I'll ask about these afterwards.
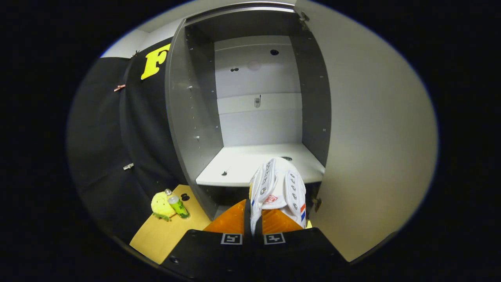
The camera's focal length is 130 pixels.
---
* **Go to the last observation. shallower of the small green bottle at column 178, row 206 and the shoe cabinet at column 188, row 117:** shoe cabinet
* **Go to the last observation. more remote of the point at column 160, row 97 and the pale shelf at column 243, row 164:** point at column 160, row 97
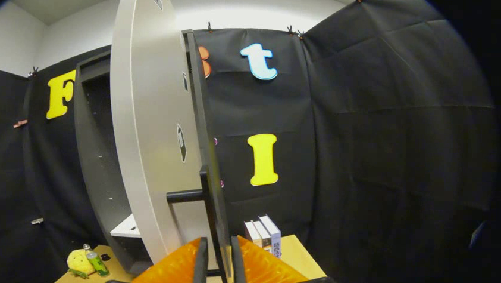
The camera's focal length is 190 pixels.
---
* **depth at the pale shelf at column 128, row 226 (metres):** 0.457
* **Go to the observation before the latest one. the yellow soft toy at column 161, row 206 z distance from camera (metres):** 0.413
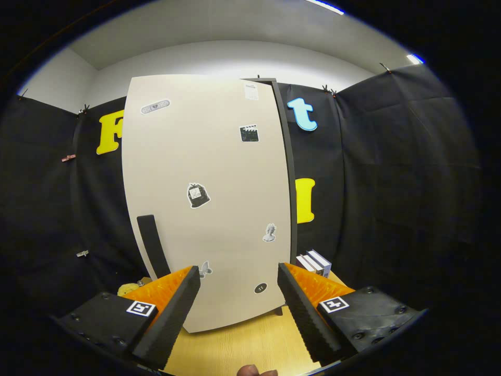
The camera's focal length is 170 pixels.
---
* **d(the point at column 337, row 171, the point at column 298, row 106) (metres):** 0.504
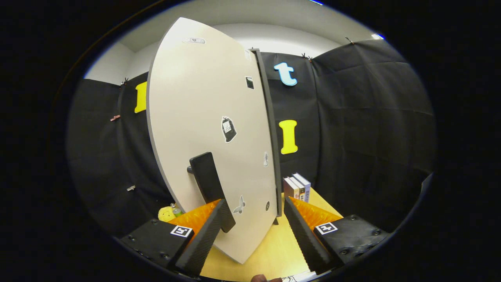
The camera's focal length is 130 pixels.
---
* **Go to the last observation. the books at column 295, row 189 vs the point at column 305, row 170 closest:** books at column 295, row 189
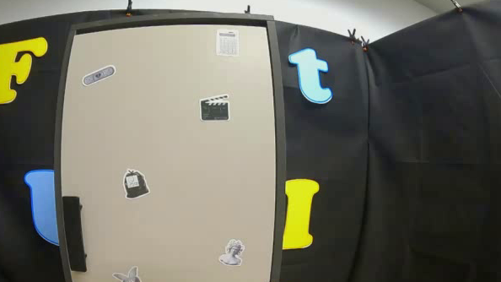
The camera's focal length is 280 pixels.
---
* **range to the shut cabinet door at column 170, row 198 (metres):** 0.360
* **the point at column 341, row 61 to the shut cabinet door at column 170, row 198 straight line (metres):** 1.006
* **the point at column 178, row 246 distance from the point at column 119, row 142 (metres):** 0.191
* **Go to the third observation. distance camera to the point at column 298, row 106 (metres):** 0.899
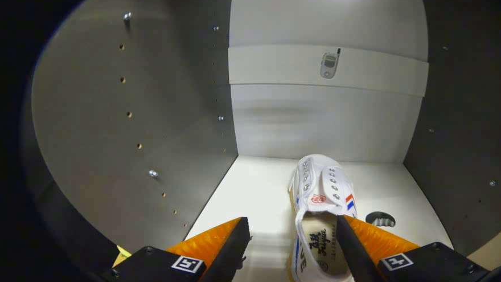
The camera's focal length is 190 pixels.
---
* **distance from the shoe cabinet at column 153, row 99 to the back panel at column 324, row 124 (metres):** 0.264
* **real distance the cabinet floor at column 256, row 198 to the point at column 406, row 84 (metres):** 0.324
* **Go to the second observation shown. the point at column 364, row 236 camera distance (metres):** 0.698
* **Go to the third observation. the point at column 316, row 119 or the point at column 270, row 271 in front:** point at column 270, row 271
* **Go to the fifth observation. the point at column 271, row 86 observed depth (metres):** 0.403
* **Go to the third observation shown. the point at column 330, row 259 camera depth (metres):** 0.991
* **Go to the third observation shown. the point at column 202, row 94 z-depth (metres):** 0.268
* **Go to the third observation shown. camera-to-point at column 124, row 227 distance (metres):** 0.717
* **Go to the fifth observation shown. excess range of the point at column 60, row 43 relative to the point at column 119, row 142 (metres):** 0.388
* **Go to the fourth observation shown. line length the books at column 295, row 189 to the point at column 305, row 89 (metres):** 0.871
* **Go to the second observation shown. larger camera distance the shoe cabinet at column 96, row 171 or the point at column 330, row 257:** point at column 330, row 257
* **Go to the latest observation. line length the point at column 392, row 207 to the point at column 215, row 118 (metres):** 0.310
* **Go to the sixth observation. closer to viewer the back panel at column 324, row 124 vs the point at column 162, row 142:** point at column 162, row 142
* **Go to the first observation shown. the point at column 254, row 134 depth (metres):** 0.548
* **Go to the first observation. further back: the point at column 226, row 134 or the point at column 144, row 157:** point at column 144, row 157
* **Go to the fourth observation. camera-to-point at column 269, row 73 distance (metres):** 0.821
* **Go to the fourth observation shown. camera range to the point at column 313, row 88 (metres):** 0.893
